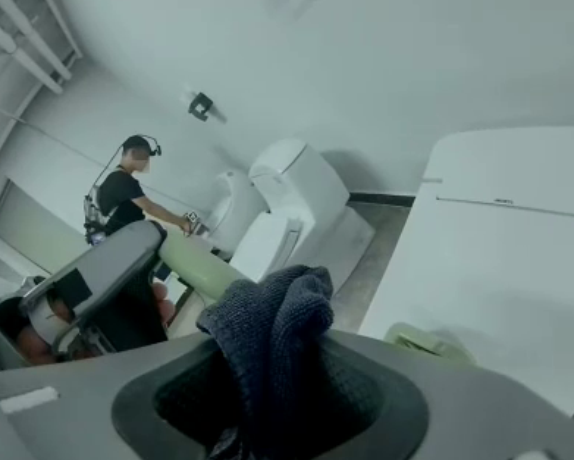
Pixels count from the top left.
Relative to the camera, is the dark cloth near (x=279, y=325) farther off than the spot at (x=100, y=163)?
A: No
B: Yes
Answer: A
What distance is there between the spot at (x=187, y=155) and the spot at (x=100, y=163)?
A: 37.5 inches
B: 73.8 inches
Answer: A
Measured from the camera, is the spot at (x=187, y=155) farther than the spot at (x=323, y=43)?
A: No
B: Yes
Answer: B
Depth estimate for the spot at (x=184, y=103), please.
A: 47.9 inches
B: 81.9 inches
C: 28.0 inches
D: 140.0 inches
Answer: A
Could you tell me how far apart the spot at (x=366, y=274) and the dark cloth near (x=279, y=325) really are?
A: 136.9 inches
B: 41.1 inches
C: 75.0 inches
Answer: B
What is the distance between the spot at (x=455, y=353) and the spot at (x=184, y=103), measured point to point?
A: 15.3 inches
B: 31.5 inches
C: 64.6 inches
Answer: C
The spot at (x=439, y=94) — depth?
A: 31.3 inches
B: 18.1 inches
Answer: B
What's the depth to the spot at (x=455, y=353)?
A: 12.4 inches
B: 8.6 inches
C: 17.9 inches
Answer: B
